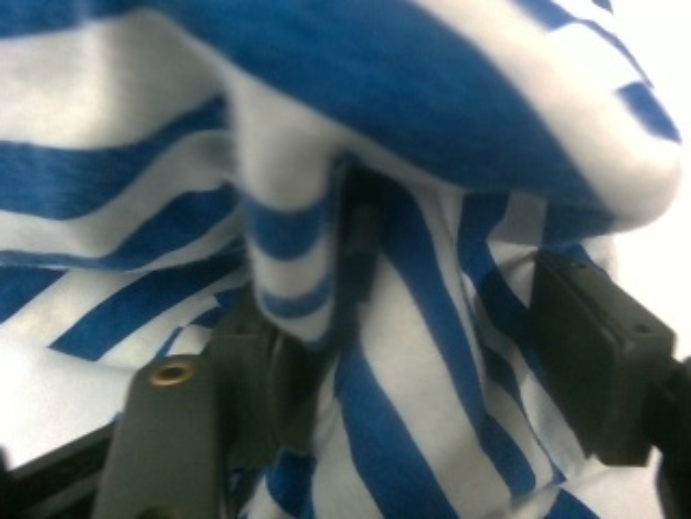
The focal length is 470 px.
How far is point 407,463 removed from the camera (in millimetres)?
76

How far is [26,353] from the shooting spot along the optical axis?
0.335ft

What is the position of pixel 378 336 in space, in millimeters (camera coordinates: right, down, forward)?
(6, 12, 76)

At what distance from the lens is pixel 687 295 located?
0.14 meters

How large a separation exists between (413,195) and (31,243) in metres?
0.06

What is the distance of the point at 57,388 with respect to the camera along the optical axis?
9.9 cm

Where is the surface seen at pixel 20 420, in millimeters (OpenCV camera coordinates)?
(-71, 35, 107)

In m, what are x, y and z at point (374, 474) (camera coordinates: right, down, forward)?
(0.005, 0.035, 0.076)

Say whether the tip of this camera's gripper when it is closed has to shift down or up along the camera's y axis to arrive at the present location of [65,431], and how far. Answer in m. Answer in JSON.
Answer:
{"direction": "down", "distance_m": 0.028}

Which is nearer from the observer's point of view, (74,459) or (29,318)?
(74,459)

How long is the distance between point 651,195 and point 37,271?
11.2cm

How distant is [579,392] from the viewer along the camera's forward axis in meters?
0.08

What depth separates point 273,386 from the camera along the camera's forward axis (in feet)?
0.24

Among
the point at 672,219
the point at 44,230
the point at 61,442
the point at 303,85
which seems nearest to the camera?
the point at 303,85

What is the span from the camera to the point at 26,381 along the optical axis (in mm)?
101

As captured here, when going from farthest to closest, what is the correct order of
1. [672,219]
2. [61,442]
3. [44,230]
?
[672,219]
[61,442]
[44,230]

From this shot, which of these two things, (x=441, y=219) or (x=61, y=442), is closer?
(x=441, y=219)

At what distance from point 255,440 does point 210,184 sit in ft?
0.13

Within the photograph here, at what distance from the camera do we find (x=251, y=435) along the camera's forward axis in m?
0.07

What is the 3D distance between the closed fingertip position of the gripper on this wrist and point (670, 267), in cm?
8.9

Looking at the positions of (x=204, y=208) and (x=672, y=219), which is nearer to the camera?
(x=204, y=208)

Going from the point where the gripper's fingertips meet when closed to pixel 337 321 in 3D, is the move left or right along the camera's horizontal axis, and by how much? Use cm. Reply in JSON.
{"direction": "left", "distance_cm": 1.8}

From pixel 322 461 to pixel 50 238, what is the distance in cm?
5.7

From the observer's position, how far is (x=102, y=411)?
9.8 centimetres

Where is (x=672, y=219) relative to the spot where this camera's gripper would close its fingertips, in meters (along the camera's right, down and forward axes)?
(0.092, -0.020, 0.035)

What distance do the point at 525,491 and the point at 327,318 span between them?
1.89 inches

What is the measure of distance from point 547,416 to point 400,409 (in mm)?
34
